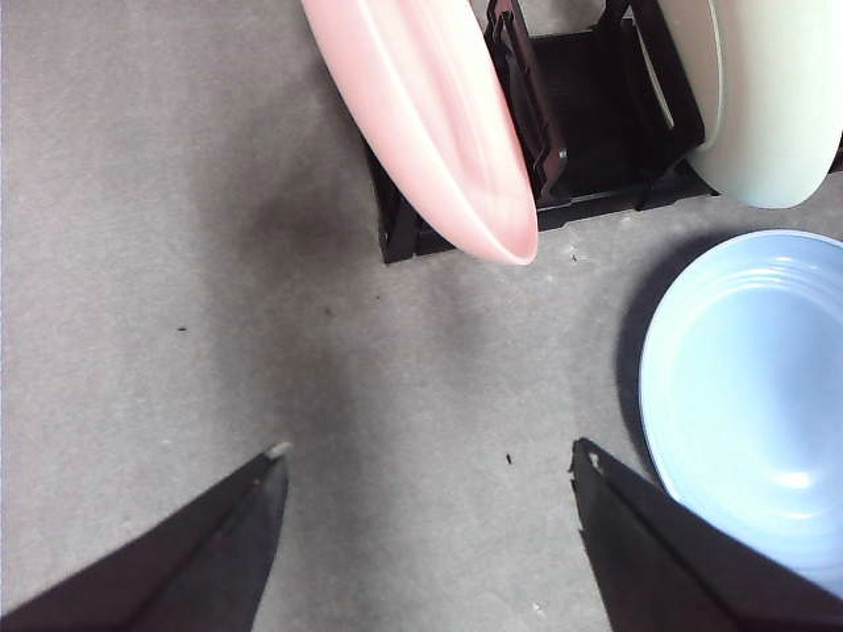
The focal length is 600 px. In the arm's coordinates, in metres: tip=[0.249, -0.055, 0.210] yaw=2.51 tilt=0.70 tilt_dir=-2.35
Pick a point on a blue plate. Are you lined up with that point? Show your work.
Blue plate: pixel (751, 382)
Going straight down, the gripper lands at: (386, 498)
Gap right in the image ≈ 0.209 m
Gap up in the image ≈ 0.065 m
Image right, in the arm's axes = (cos(yaw), sin(yaw)) = (cos(2.51), sin(2.51)) = (-0.807, 0.590)
Image up, in the arm's axes = (-sin(yaw), cos(yaw)) = (-0.590, -0.807)
Move = gap right × image right + gap up × image up = 0.209 × (-0.807, 0.590) + 0.065 × (-0.590, -0.807) = (-0.207, 0.071) m
Target = tip + move = (0.249, -0.055) + (-0.207, 0.071) = (0.042, 0.016) m
Length of the move = √((-0.207)² + 0.071²) = 0.219 m
Lined up (within 0.02 m)? 0.219 ≥ 0.02, so no
